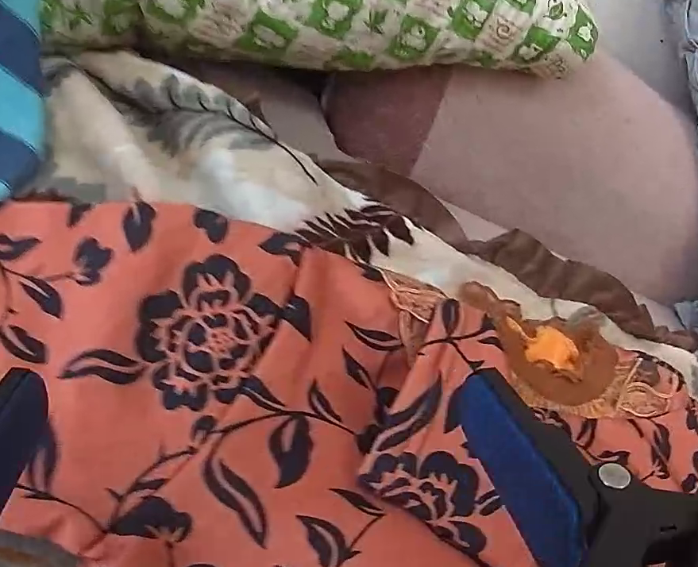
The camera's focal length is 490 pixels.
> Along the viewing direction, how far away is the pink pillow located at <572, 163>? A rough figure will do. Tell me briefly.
Approximately 49 centimetres.
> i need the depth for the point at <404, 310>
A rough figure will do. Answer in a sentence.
The depth is 28 centimetres.
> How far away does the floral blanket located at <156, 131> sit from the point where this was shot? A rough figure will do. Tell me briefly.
About 30 centimetres from the camera.
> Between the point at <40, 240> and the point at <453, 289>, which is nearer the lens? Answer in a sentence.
That would be the point at <40, 240>.
